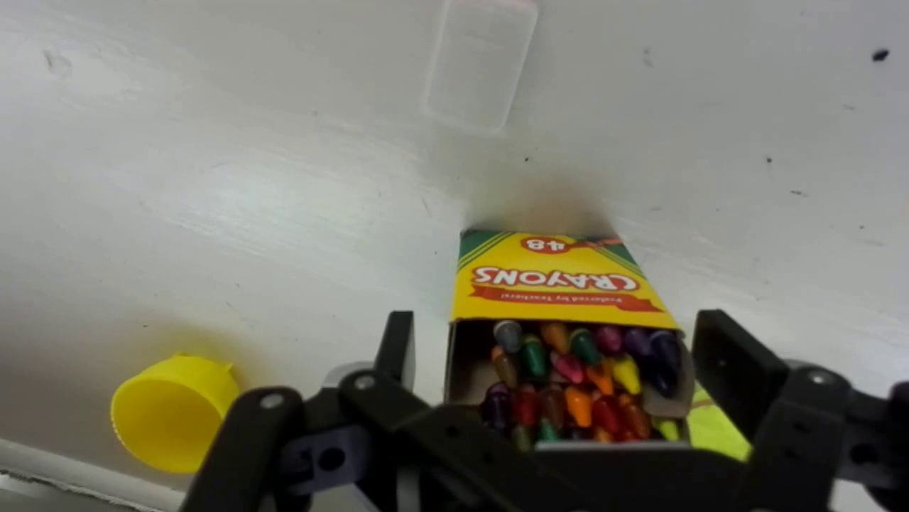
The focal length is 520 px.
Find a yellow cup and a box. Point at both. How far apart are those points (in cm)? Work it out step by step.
Yellow cup: pixel (172, 402), depth ~ 25.9 cm
Box: pixel (535, 278), depth ~ 18.9 cm
Gap across the image ~ 18.2 cm
Depth gap = 25.9 - 18.9 = 7.0 cm
Total distance = sqrt(gap across the image**2 + depth gap**2) = sqrt(18.2**2 + 7.0**2) = 19.5 cm
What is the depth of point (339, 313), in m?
0.264
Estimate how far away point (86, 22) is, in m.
0.215
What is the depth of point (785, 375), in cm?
12.2
